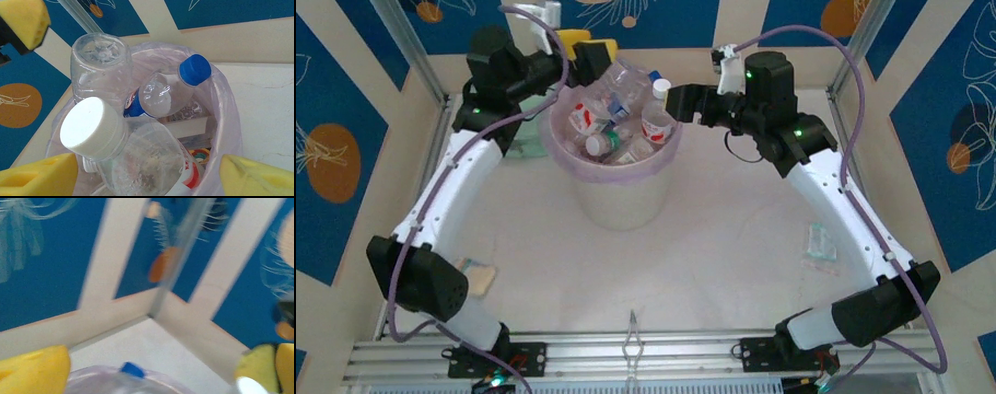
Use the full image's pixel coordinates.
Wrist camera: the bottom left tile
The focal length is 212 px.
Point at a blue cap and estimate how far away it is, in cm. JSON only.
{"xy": [131, 368], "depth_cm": 24.6}
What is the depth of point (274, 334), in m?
0.71
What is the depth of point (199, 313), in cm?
84.5
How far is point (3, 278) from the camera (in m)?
0.38
